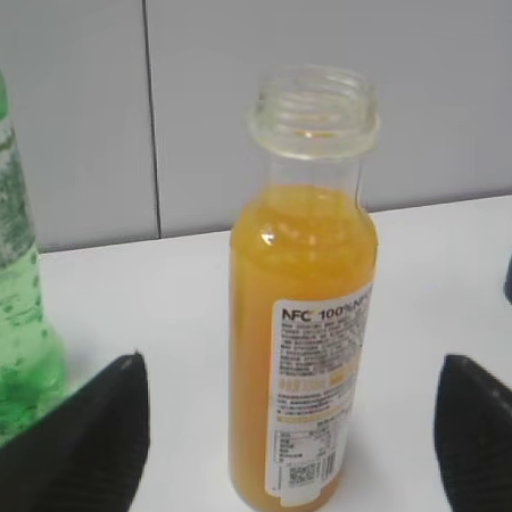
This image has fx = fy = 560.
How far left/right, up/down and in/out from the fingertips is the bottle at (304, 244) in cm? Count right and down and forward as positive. (+0.4, -1.3, +6.0)
